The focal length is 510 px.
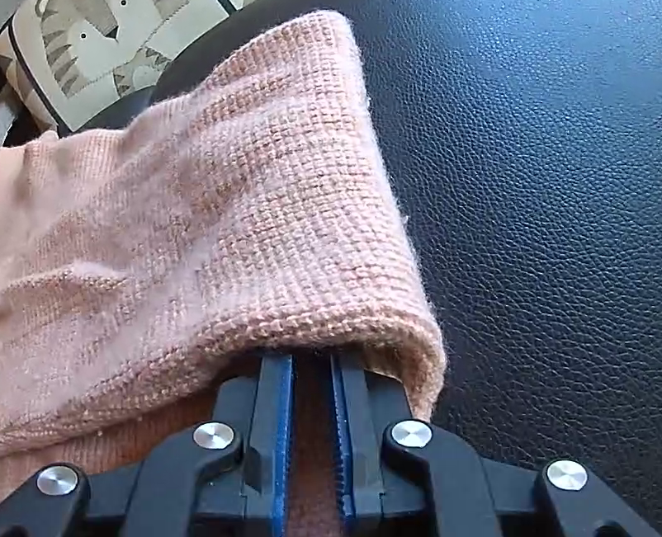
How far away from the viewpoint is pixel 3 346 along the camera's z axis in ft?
0.662

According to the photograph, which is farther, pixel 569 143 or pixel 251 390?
pixel 569 143

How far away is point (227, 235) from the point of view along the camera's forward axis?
0.141m

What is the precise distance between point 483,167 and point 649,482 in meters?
0.097

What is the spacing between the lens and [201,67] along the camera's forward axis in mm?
285

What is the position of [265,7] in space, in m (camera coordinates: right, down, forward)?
(-0.040, -0.160, 0.283)

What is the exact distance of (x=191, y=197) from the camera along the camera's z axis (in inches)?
6.62

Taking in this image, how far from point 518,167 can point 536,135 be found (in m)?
0.012

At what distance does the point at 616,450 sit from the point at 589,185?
6.8cm

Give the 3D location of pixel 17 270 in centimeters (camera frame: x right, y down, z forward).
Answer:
(-16.1, 0.6, 22.7)

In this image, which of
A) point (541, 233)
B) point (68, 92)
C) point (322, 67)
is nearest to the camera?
point (541, 233)

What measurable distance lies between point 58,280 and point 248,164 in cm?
10.5

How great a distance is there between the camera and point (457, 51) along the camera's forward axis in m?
0.173

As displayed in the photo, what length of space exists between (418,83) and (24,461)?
20.9 cm

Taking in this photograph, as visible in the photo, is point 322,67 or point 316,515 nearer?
point 316,515

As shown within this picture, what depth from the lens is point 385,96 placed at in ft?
0.590

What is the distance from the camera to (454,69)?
0.554 ft

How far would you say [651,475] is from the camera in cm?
8.2

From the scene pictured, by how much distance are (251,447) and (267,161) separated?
0.303 ft

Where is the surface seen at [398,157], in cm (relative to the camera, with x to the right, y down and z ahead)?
(2.2, -3.5, 16.1)

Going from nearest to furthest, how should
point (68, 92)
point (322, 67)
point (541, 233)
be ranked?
point (541, 233) → point (322, 67) → point (68, 92)

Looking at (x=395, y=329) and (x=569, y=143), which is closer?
(x=395, y=329)

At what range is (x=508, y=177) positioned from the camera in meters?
0.135
